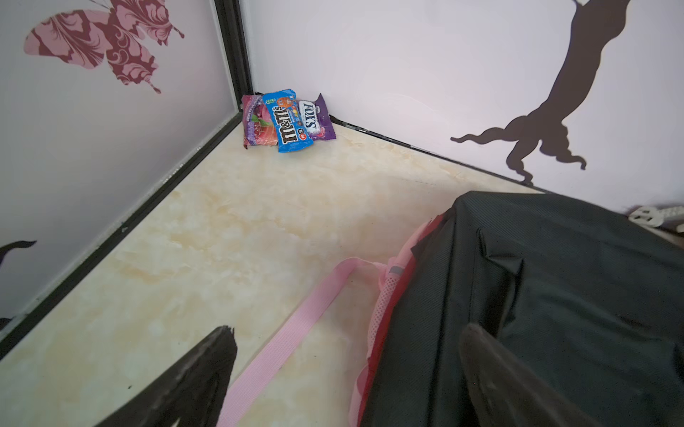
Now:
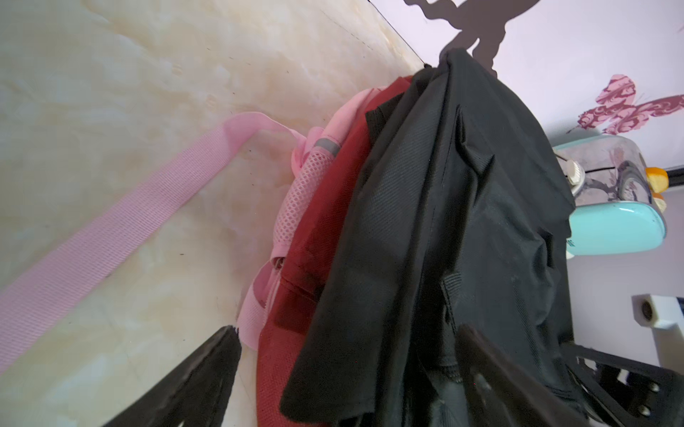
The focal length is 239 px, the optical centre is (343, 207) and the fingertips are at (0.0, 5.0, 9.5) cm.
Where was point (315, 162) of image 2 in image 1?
[389, 284]
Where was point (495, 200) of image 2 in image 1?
[543, 295]
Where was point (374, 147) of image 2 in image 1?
[415, 272]
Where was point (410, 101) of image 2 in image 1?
[435, 236]
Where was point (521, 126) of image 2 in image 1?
[576, 219]
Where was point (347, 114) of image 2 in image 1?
[411, 244]
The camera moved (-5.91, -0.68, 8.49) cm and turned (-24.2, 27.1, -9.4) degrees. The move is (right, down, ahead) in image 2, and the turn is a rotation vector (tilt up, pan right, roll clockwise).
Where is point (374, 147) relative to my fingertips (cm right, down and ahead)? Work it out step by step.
In image 1: (415, 272)
Lens distortion: small
With the camera's turn undone = (415, 272) rotated by (24.2, -27.1, 9.4) degrees = (295, 169)
Parallax in x = 295 - 374 = -79 px
Pixels from centre = 295 - 343 = -48 px
Depth = (focal length × move right - pixels from centre × move ahead) / parallax = (239 × (-5.91) - (-48) × 8.49) / (-79) = (-1412.49 - (-407.52)) / (-79) = -1004.97 / (-79) = 12.7 cm
Right of the camera ≈ 1.6 cm
Down from the camera ≈ -3.0 cm
Offset = (right, down, depth) - fingertips = (1.6, -3.0, 12.7) - (0.0, 5.0, 9.5) = (1.6, -8.0, 3.2) cm
Between the fingers? no
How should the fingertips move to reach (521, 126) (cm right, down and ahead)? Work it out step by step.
In image 1: (576, 219)
Lens distortion: small
With the camera's turn undone = (576, 219) rotated by (24.2, -27.1, 9.4) degrees = (424, 146)
Parallax in x = 424 - 521 = -97 px
Pixels from centre = 424 - 343 = 81 px
Depth = (focal length × move right - pixels from centre × move ahead) / parallax = (239 × (-5.91) - 81 × 8.49) / (-97) = (-1412.49 - 687.69) / (-97) = -2100.18 / (-97) = 21.7 cm
Right of the camera ≈ 16.3 cm
Down from the camera ≈ -6.8 cm
Offset = (right, down, depth) - fingertips = (16.3, -6.8, 21.7) - (0.0, 5.0, 9.5) = (16.3, -11.8, 12.2) cm
Between the fingers? no
